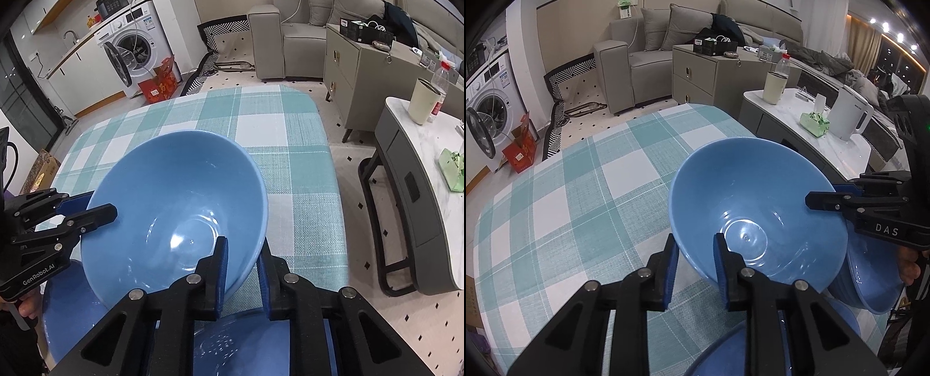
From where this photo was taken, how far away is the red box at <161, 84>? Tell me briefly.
Its depth is about 118.2 centimeters.

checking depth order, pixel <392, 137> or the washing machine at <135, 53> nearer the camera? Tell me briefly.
Pretty sure it's pixel <392, 137>.

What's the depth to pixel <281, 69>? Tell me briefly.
I'd estimate 104.4 centimeters.

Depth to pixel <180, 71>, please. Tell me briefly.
Maybe 135.4 centimeters.

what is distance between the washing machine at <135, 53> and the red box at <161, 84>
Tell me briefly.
roughly 44.4 centimeters

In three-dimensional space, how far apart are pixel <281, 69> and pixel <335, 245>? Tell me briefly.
It comes to 123.2 centimeters.

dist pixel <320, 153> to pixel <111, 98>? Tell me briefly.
roughly 226.5 centimeters

